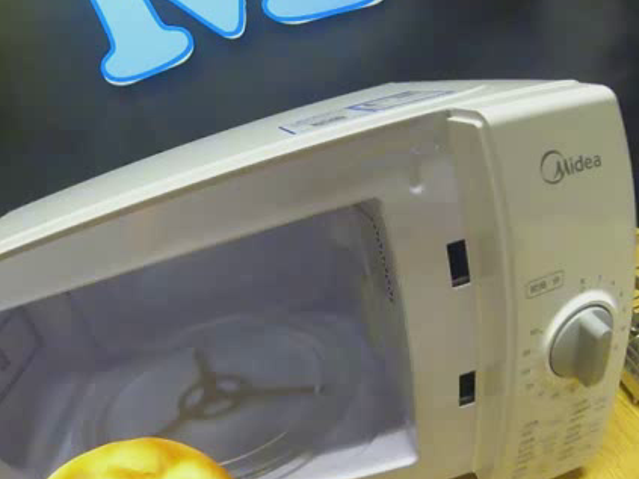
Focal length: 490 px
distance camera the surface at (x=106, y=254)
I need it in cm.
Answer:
The surface at (x=106, y=254) sits about 17.4 centimeters away.
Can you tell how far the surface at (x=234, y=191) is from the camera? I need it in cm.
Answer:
Close to 17.6 centimeters.
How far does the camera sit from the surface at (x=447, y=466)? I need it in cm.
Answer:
Its depth is about 24.6 centimeters.
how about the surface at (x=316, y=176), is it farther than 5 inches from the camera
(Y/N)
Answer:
Y
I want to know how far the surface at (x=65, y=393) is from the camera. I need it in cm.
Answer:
Roughly 36.6 centimeters from the viewpoint.
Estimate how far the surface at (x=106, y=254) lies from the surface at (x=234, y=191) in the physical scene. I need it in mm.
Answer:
Close to 56 millimeters.
